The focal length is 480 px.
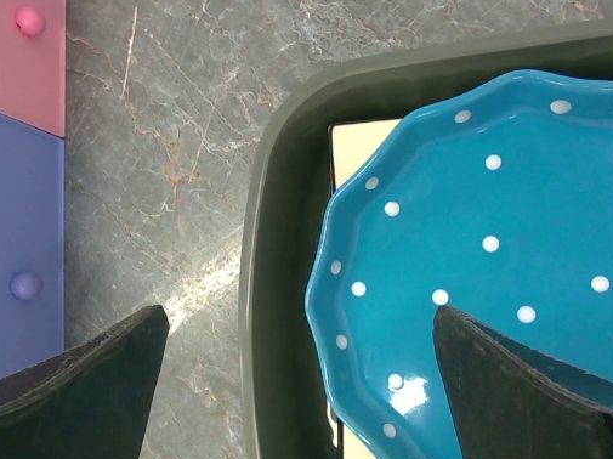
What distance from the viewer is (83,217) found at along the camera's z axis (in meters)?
0.351

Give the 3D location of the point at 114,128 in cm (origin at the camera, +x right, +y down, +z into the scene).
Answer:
(-14.1, -7.4, 35.2)

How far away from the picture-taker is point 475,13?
0.285 meters

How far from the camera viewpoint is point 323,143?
274mm

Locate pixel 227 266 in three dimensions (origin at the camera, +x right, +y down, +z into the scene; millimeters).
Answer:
(-52, 25, 312)

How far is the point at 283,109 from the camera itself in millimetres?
245

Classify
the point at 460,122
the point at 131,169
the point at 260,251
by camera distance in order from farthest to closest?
the point at 131,169 → the point at 260,251 → the point at 460,122

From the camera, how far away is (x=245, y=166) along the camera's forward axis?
1.039 ft

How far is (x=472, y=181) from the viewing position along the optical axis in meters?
0.222

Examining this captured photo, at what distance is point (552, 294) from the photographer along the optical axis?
8.15 inches

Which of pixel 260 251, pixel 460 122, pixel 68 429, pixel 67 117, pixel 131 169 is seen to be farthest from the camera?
pixel 67 117

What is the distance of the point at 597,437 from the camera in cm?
6.6

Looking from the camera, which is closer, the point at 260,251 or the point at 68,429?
the point at 68,429

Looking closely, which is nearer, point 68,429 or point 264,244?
point 68,429

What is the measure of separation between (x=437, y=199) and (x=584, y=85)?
75mm

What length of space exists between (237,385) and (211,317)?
4.7 centimetres

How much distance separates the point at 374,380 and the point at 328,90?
146 millimetres

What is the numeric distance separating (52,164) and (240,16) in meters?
0.175

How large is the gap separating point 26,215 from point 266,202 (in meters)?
0.190

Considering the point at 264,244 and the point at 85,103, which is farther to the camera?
the point at 85,103

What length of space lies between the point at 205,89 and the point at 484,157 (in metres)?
0.200

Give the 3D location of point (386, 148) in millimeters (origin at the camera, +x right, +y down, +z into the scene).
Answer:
(37, -37, 223)

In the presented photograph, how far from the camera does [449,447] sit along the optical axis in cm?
21.6
